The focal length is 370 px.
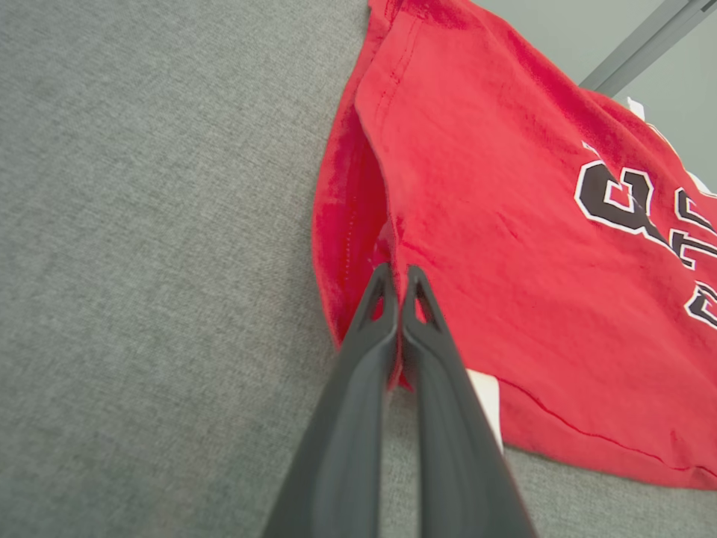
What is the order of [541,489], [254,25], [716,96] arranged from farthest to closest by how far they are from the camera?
1. [716,96]
2. [254,25]
3. [541,489]

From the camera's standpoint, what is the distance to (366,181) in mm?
141

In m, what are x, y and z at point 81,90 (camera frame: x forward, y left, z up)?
(0.117, 0.087, 0.057)

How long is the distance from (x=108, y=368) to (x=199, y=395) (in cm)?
2.3

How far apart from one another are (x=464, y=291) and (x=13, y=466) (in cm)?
13.8

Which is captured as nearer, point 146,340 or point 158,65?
point 146,340

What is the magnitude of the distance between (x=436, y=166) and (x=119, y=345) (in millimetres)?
133

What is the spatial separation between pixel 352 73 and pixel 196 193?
98 mm

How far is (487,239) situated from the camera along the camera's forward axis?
0.154 m

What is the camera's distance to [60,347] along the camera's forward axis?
0.305ft

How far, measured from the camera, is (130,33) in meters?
0.133

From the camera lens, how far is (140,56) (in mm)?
130

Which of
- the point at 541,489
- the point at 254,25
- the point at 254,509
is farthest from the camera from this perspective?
the point at 254,25

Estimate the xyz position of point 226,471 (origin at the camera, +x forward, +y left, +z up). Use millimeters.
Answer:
(97, 34, -52)

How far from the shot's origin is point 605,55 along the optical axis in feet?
1.840

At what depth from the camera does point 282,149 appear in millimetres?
136

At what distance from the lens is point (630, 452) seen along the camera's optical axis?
14.2 cm

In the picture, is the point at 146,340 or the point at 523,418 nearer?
the point at 146,340

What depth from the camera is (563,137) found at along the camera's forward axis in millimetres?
197

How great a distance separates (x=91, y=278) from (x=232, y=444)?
0.189 ft

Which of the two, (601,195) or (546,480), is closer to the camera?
(546,480)

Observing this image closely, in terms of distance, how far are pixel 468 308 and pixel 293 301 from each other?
0.068 m

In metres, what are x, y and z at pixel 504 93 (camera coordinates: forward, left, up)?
(0.196, -0.083, 0.099)
